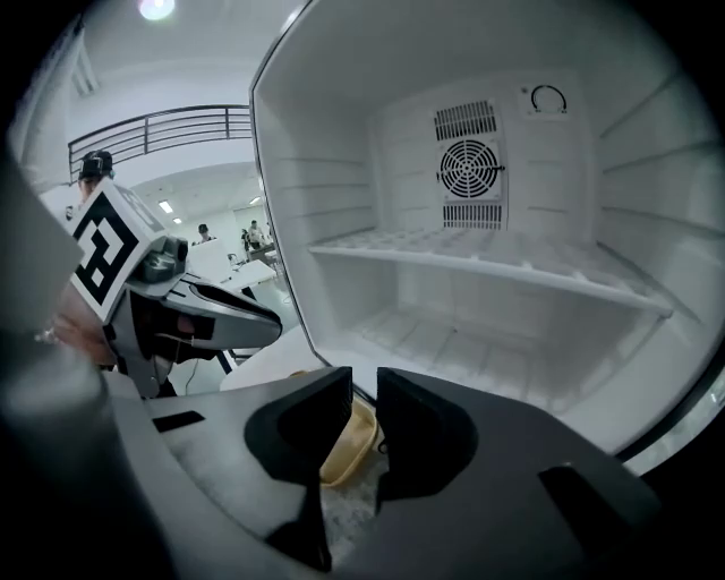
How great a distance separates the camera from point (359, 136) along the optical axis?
0.822ft

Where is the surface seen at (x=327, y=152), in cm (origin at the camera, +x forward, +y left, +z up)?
(22.2, 5.4, 20.4)

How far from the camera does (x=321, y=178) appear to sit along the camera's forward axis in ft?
0.744

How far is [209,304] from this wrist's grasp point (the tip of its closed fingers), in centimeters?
11.8

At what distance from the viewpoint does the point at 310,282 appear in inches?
10.06

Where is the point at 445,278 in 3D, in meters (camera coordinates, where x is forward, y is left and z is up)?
(0.284, -0.146, 0.012)

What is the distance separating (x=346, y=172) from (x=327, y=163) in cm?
3.7

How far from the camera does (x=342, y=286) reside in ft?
0.977

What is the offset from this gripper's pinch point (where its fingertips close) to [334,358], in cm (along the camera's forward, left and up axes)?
(15.4, 3.8, -6.5)

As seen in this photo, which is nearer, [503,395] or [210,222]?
[503,395]

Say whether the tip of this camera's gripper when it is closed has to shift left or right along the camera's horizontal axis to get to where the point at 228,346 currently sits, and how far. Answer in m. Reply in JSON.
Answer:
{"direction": "left", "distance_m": 0.101}

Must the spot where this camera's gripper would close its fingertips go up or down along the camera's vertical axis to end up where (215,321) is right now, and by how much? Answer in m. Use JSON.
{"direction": "up", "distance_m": 0.026}

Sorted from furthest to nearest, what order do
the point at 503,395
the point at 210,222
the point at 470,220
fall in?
the point at 210,222 → the point at 470,220 → the point at 503,395

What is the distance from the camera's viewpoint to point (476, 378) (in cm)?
18.0

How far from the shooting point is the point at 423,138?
8.30 inches

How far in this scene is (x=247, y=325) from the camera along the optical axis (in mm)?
123

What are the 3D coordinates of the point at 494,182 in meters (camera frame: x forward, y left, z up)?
(0.170, -0.171, 0.133)

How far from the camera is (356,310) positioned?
0.330 m

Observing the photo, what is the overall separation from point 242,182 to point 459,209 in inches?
197.24

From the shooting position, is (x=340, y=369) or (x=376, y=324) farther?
(x=376, y=324)

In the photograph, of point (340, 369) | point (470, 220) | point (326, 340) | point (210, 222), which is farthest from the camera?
point (210, 222)

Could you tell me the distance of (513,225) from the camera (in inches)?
7.09

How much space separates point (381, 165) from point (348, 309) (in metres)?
0.277

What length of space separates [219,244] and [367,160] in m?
1.107

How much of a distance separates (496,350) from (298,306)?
0.310 meters

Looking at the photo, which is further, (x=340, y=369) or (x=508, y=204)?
(x=508, y=204)

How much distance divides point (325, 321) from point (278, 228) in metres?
0.167
